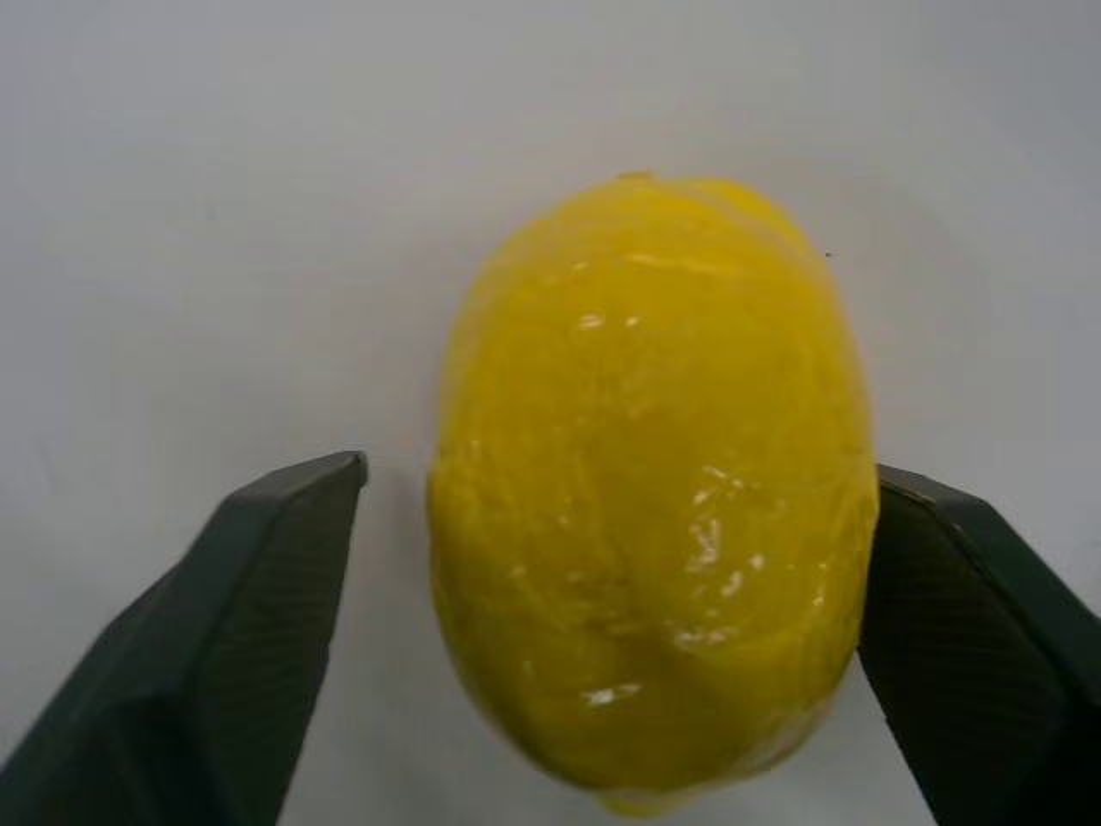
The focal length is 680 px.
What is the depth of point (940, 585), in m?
0.071
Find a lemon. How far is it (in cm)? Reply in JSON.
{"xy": [652, 489], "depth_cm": 6.4}
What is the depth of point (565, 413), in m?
0.067
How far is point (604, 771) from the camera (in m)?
0.067
